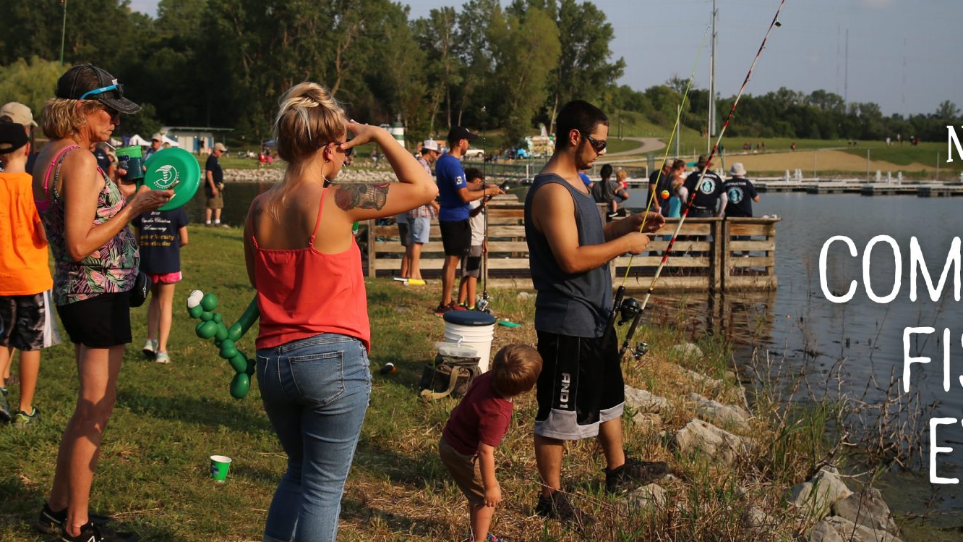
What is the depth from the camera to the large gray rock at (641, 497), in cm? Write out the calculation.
Edges: (620, 500), (666, 496)
Physical span across the view ≈ 21.8 cm
Span in pixels = √((666 − 620)² + (500 − 496)²) = 46 px
Focal length ≈ 1090 px
Distance from the camera = focal length × physical span ÷ span in pixels = 1090 × 21.8 ÷ 46 = 516.6 cm
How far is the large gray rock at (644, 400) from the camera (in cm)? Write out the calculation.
Edges: (624, 392), (670, 406)
Physical span across the view ≈ 34.9 cm
Span in pixels = √((670 − 624)² + (406 − 392)²) = 48 px
Distance from the camera = focal length × physical span ÷ span in pixels = 1090 × 34.9 ÷ 48 = 792.5 cm
